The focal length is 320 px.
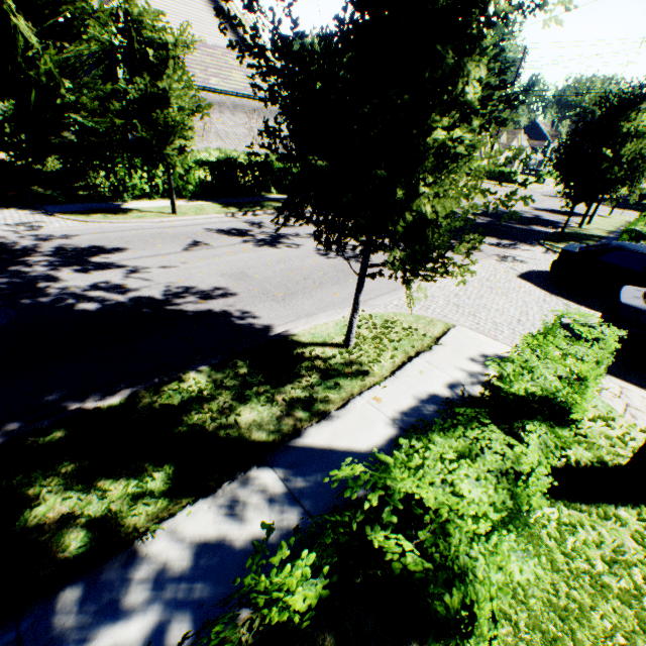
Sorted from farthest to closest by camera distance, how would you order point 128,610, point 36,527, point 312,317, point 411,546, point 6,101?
point 6,101, point 312,317, point 36,527, point 128,610, point 411,546

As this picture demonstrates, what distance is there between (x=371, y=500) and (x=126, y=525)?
257cm

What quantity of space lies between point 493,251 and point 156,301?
41.5 ft

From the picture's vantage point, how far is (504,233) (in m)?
16.8

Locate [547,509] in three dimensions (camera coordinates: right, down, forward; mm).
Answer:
(2644, 2193, 3803)

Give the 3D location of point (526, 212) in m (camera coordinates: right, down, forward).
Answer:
(15.19, -8.26, 24.12)

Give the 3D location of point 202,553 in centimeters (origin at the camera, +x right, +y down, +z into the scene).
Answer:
(-111, 212, 296)

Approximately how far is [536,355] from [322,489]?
3.50m

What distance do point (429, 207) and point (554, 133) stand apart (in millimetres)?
98350

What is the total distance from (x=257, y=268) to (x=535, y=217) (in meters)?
22.1

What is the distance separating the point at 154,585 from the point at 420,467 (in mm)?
2449

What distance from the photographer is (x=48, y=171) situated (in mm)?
15594

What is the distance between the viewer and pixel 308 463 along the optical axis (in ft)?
12.7

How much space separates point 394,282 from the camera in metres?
9.36

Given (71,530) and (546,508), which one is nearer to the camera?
(71,530)

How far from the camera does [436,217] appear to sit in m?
4.79

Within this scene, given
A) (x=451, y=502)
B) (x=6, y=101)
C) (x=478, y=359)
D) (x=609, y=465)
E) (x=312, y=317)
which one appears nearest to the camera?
(x=451, y=502)

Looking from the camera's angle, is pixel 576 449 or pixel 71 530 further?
pixel 576 449

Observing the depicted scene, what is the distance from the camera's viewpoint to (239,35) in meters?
23.9

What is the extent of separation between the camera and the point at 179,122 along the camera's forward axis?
35.2 ft

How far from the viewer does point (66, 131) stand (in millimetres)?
13016

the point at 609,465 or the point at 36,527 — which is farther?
the point at 609,465

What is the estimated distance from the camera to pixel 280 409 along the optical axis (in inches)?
178
